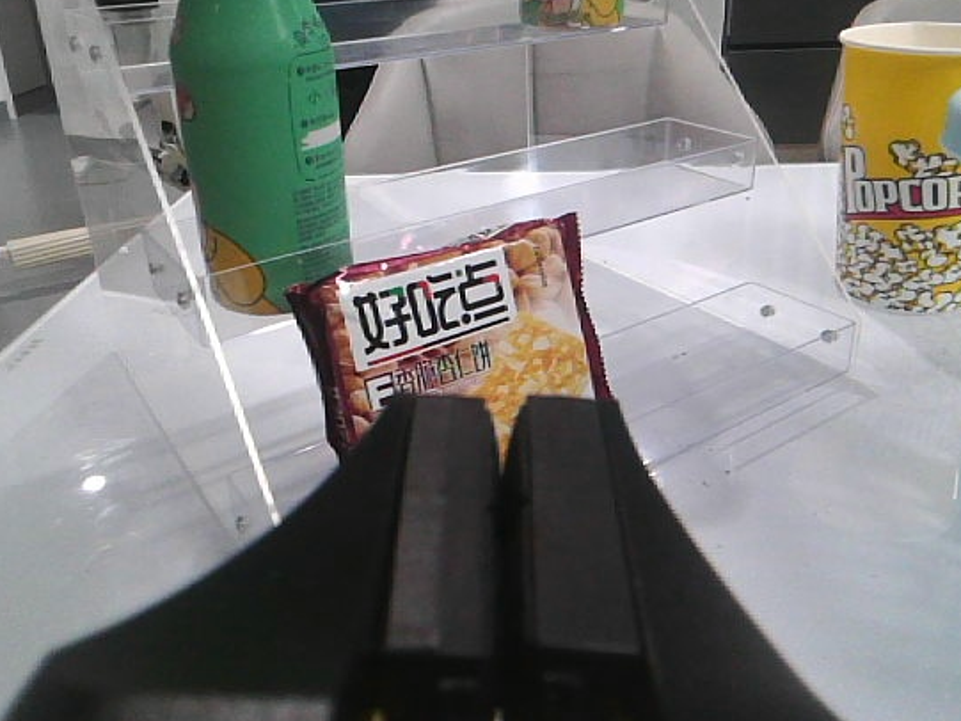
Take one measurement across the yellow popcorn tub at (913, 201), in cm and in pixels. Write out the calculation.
Real span ≈ 19.3 cm
Edges: (941, 310), (946, 24)
Apparent span = sqrt((946 - 941)^2 + (310 - 24)^2) = 286 px
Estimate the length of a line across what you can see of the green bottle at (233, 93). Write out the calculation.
Real span ≈ 6.2 cm
Edges: (178, 99), (334, 83)
Apparent span = sqrt((334 - 178)^2 + (99 - 83)^2) = 157 px
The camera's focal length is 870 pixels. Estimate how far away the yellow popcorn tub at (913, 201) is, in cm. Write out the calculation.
Distance = focal length * real span / apparent span = 870 * 19.3 / 286 = 58.7 cm
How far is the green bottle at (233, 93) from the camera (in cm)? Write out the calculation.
Distance = focal length * real span / apparent span = 870 * 6.2 / 157 = 34.4 cm
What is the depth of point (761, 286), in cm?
63.8
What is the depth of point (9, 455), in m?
0.47
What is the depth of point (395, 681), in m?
0.07
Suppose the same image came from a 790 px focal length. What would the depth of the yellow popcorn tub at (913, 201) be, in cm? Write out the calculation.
Distance = focal length * real span / apparent span = 790 * 19.3 / 286 = 53.3 cm
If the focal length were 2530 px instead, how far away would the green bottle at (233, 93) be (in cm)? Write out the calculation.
Distance = focal length * real span / apparent span = 2530 * 6.2 / 157 = 99.9 cm
